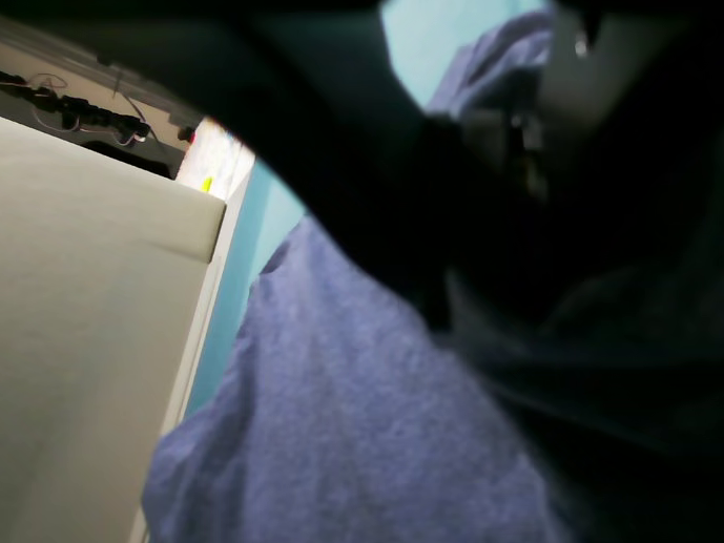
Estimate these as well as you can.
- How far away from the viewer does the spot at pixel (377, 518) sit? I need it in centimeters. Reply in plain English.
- Along the camera's viewing axis, the spot at pixel (377, 518) is 21.5 cm out.
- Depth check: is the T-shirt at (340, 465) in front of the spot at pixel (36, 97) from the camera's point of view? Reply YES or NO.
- YES
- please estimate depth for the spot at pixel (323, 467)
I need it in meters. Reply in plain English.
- The spot at pixel (323, 467) lies at roughly 0.283 m from the camera.
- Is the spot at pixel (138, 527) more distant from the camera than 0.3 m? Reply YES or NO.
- YES
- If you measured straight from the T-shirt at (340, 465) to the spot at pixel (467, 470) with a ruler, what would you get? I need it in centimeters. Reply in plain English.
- The real-world distance between the T-shirt at (340, 465) and the spot at pixel (467, 470) is approximately 9.7 cm.
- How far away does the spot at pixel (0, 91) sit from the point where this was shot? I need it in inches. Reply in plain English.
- From the lens, the spot at pixel (0, 91) is about 64.3 in away.
